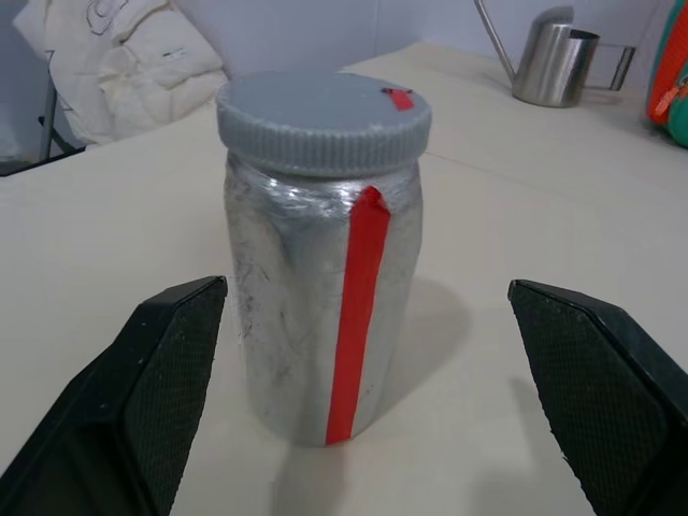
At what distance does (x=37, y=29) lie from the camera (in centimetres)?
88.8

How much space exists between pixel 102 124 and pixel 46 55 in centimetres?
17.6

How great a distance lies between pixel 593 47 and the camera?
475mm

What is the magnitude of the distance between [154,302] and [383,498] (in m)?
0.097

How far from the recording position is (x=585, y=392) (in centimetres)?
7.3

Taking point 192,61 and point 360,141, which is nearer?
point 360,141

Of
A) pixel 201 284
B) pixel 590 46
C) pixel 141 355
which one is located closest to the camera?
pixel 141 355

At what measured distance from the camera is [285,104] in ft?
0.321

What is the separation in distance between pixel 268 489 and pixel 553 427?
8.8 cm

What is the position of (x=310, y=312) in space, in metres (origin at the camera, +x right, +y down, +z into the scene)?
(-0.008, 0.014, 0.106)

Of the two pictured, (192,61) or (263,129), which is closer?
(263,129)

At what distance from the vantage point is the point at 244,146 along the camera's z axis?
3.64 inches

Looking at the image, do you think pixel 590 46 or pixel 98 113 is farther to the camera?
pixel 98 113

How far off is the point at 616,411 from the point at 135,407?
0.073 meters

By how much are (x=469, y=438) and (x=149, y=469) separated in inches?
4.54

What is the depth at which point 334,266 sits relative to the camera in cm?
9.8

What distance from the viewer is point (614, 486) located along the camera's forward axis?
0.065m

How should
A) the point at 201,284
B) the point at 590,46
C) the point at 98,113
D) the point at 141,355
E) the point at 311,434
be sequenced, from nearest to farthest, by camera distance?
the point at 141,355, the point at 201,284, the point at 311,434, the point at 590,46, the point at 98,113

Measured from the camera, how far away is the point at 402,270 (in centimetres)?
11.6

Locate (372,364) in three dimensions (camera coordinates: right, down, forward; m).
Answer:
(0.009, 0.035, 0.134)

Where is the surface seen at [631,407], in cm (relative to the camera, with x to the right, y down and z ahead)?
(4.3, 2.3, 6.3)

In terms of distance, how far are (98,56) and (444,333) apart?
100.5 centimetres

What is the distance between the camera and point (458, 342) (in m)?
0.183
